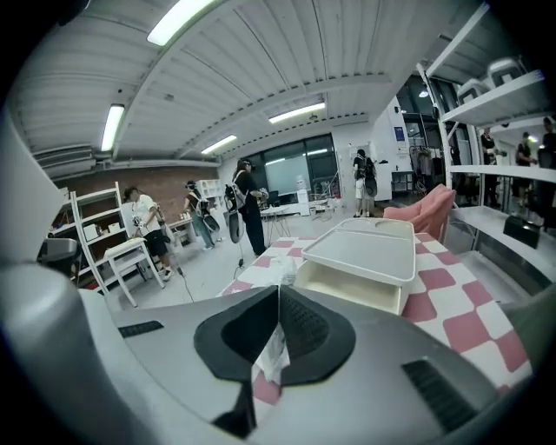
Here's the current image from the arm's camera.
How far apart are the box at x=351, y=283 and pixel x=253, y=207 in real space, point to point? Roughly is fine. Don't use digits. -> one hundred seventy-three centimetres
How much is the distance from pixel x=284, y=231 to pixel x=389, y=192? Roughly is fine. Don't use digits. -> three hundred thirteen centimetres
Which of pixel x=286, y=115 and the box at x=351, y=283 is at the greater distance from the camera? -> pixel x=286, y=115
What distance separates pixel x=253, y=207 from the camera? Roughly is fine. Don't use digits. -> one hundred eighty-five centimetres
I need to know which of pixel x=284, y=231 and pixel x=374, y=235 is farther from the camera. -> pixel x=284, y=231
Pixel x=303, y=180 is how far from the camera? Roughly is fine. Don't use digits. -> four hundred twelve centimetres
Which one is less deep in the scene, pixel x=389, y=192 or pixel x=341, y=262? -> pixel x=341, y=262
